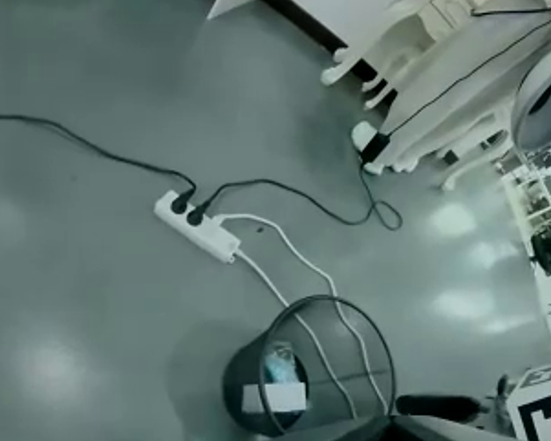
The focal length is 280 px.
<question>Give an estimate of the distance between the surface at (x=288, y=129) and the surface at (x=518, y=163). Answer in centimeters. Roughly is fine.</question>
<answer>Straight line: 488 cm.</answer>
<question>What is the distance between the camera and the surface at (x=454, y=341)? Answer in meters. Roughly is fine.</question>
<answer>That's 0.87 m.</answer>
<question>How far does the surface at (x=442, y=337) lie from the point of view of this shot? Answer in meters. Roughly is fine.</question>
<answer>0.85 m or so.</answer>
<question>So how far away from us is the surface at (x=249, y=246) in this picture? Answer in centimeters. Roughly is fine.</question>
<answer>Somewhere near 70 cm.</answer>
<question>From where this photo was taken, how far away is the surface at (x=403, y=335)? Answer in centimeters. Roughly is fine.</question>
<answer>76 cm, roughly.</answer>
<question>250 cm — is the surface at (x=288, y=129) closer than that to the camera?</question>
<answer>Yes.</answer>
